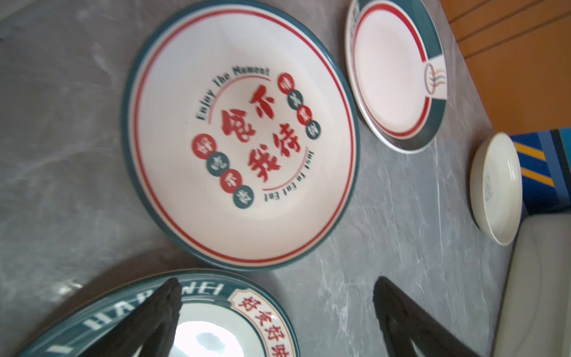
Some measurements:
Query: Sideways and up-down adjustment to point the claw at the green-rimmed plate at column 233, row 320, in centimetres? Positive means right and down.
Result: [-3.5, 8.1]
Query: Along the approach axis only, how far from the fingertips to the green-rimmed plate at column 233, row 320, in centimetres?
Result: 3.3
